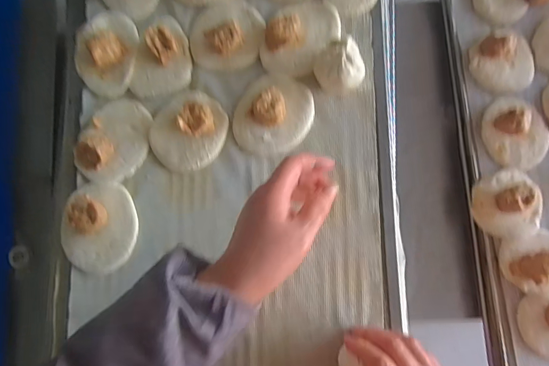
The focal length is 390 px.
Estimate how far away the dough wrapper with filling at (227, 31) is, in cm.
47.6
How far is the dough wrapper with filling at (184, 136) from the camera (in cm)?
46.2
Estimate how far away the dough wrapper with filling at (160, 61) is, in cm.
47.8
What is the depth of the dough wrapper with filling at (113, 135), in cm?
46.8
